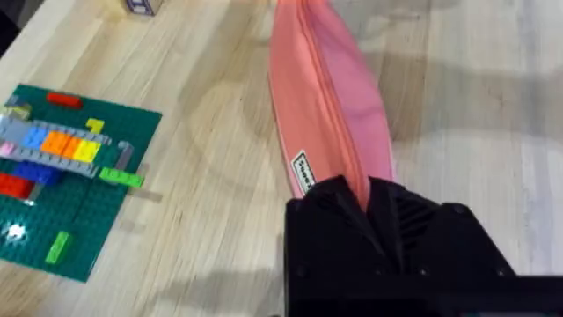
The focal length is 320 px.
### What distance is the surface at (259, 75) from the camera at? (in inches)
It's 13.2 inches away.

### What distance is the surface at (421, 53) from the camera at? (in inches)
It's 13.5 inches away.

### What distance is the surface at (539, 63) from the camera at? (in inches)
It's 13.2 inches away.

### What distance is the surface at (233, 158) from the camera at? (in inches)
It's 11.7 inches away.

### What distance is the surface at (467, 176) from the camera at? (in inches)
It's 11.3 inches away.

### What distance is the surface at (126, 231) from the camera at? (in inches)
It's 10.7 inches away.

